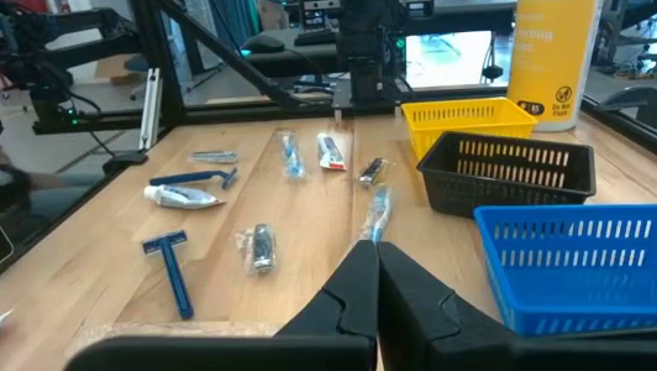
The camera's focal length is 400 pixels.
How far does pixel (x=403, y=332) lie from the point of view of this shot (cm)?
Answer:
7.2 centimetres
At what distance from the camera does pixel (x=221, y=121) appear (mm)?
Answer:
749 millimetres
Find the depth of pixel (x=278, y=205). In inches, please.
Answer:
18.0 inches
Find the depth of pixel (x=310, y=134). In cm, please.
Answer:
65.7 centimetres
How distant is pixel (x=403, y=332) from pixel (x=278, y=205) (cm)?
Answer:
39.1 centimetres
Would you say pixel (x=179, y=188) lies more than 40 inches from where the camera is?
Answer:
no
